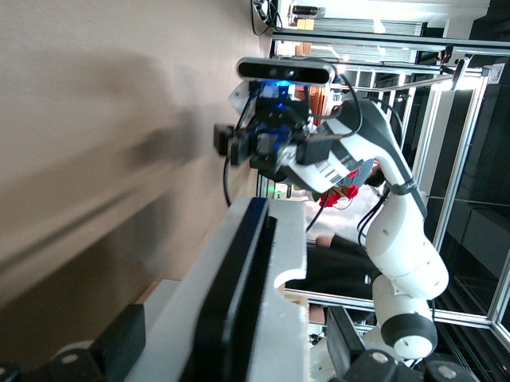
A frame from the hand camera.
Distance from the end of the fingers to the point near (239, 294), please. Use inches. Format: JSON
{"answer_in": 0.5}

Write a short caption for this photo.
White robot arm beside a metal frame

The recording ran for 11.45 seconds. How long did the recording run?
11.45 seconds

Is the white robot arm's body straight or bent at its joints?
The robot arm is bent at its joints.

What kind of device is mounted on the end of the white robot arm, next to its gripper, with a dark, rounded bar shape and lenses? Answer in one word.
Camera

